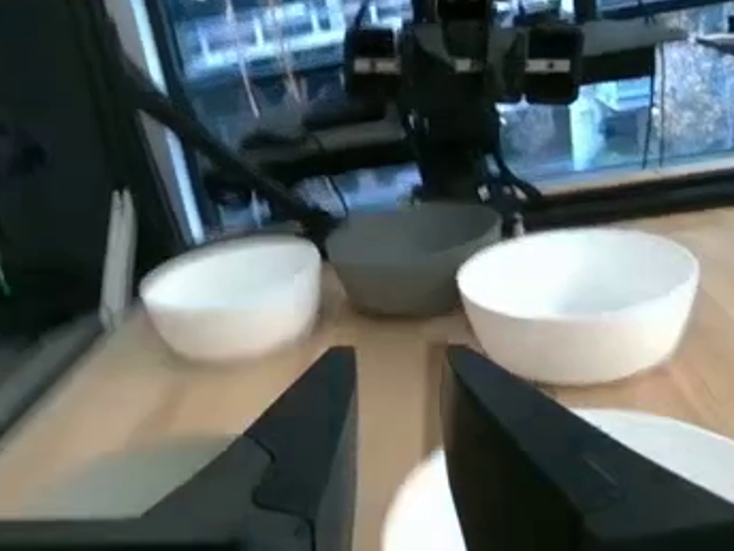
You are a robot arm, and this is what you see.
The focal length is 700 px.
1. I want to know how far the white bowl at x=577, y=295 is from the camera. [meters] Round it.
0.53 meters
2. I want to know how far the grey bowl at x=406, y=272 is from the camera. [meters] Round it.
0.56 meters
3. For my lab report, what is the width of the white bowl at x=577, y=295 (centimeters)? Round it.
14 centimeters
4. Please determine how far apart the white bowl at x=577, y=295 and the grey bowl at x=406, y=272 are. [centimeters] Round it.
13 centimeters
